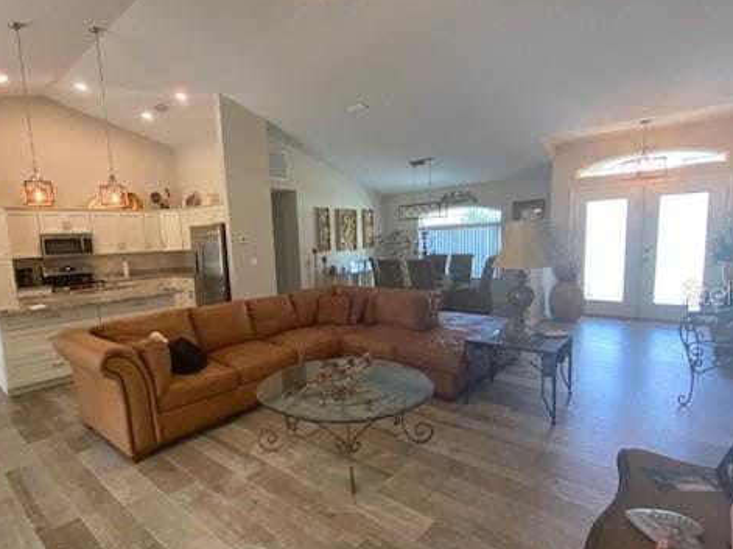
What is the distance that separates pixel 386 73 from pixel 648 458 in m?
4.75

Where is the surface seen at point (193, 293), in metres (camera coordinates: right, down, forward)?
(-3.11, 0.35, 7.42)

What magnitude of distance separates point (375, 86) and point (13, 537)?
539 centimetres

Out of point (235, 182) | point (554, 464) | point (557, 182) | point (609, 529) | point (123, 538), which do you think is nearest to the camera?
point (609, 529)

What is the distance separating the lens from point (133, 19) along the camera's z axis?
438cm

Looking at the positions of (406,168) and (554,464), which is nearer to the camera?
(554,464)

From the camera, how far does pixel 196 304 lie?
24.3 feet

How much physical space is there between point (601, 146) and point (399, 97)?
128 inches

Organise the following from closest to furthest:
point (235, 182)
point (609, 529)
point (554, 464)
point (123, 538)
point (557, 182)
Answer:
point (609, 529)
point (123, 538)
point (554, 464)
point (235, 182)
point (557, 182)

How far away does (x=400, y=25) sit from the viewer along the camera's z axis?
4.30 meters

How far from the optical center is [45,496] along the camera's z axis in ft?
7.79

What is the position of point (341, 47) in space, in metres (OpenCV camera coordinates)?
(-0.29, -2.42, 4.69)

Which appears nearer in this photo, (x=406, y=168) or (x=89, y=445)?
(x=89, y=445)

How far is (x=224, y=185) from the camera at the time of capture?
234 inches

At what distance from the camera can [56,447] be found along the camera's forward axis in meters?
2.98

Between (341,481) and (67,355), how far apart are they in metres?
2.20

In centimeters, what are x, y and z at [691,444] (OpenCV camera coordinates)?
(214, 114, 299)

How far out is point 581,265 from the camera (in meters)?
7.12

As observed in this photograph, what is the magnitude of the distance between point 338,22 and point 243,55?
1277 mm

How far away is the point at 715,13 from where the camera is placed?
152 inches

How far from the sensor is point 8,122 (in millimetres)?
6170

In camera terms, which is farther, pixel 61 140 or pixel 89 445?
pixel 61 140

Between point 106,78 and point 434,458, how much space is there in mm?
6226
